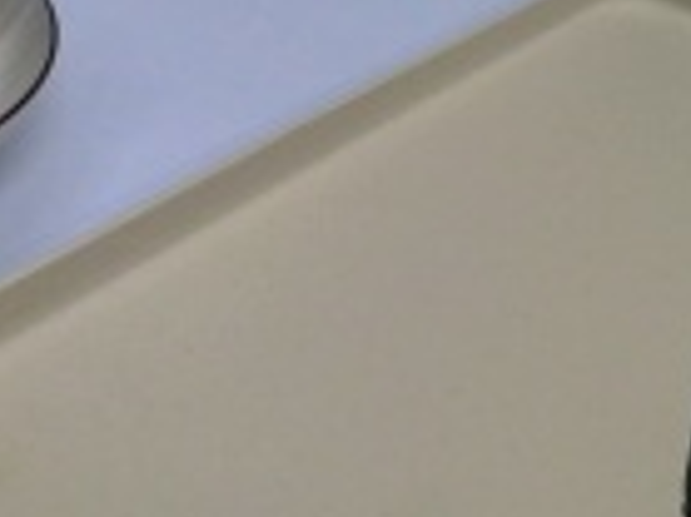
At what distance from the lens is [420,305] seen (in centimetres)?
27.4

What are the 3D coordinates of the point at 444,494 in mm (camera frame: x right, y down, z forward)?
(19, 49, 227)

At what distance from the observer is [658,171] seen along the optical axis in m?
0.350

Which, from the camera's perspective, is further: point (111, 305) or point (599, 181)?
point (599, 181)

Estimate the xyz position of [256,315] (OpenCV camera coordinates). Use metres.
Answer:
(-0.022, 0.014, 0.260)

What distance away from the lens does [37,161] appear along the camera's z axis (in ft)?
0.975

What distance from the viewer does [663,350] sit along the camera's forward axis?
280mm

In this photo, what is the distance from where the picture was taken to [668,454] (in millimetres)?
252

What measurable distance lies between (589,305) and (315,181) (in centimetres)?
8.0

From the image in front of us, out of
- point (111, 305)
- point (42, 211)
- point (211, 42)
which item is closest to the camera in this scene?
point (111, 305)

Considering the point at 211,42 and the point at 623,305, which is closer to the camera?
the point at 623,305

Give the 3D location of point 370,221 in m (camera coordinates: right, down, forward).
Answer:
(0.006, -0.010, 0.300)

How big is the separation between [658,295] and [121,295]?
141mm

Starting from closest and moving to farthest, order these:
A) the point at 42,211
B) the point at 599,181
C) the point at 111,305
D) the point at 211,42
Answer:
1. the point at 111,305
2. the point at 42,211
3. the point at 599,181
4. the point at 211,42

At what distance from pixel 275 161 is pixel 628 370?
10.5 cm

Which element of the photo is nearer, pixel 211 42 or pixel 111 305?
pixel 111 305

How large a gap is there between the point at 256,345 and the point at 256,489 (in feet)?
0.140

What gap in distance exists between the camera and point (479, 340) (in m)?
0.269

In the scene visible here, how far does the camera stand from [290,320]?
260 millimetres

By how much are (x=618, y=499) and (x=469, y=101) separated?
0.161 meters

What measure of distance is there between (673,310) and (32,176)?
17.4 centimetres

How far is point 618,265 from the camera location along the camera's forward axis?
0.306 meters

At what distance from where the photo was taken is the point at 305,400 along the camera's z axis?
24.0 cm
